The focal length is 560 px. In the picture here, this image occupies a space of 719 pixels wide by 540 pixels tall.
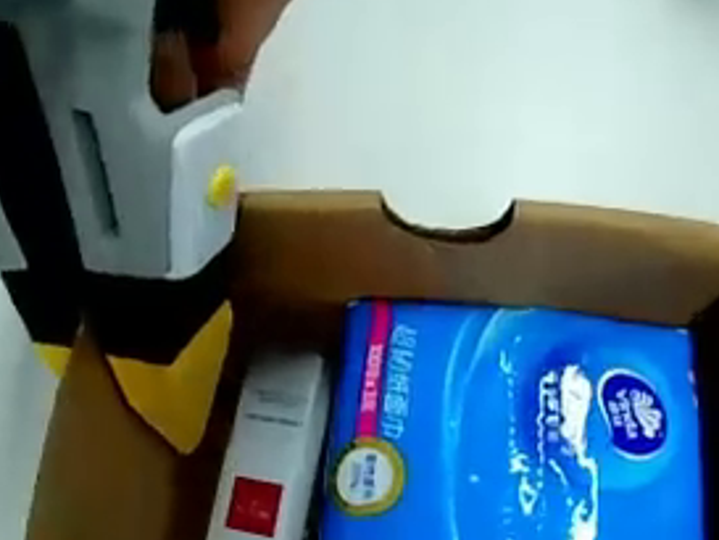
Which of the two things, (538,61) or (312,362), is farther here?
(538,61)

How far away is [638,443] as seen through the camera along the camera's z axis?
0.383 ft

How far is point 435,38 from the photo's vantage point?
1.024ft

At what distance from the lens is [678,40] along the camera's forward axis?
311 millimetres

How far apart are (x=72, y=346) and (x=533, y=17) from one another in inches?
12.70

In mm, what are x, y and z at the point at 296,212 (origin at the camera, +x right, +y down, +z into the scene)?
(-14, -13, 125)

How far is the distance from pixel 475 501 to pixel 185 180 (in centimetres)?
8.9

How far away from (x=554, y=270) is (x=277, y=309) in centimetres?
7.6

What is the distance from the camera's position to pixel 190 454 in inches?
6.05

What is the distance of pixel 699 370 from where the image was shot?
0.13 m

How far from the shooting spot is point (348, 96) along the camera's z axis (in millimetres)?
285

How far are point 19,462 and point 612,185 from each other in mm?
286

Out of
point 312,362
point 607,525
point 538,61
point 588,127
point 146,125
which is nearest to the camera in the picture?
point 146,125

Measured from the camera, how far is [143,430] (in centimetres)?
13.4

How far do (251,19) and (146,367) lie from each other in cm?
7.7

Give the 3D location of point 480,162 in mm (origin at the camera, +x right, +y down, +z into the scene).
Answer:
(54, -51, 250)

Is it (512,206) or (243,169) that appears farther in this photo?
(243,169)

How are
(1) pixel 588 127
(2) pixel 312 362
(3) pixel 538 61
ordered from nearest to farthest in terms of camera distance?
(2) pixel 312 362 → (1) pixel 588 127 → (3) pixel 538 61

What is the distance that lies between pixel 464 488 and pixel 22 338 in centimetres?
21.6

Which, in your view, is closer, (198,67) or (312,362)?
(198,67)

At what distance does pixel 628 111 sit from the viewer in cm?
26.7

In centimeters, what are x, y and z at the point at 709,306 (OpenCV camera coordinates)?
(9.3, 0.5, 12.8)

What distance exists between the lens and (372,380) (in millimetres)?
134
